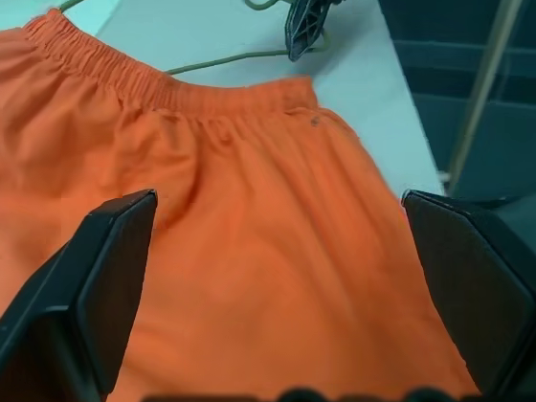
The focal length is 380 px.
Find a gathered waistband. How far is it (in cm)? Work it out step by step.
Pixel: (84, 55)
Edge pixels: (27, 38), (289, 109)
Size in the image = √((289 - 27)² + (109 - 38)²) = 271 px
True size ≈ 20.0 cm
Distance = focal length · true size / size in the image = 380 · 20.0 / 271 = 28.0 cm
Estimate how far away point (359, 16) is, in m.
0.41
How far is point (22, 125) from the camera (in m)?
0.25
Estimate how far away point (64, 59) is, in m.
0.27
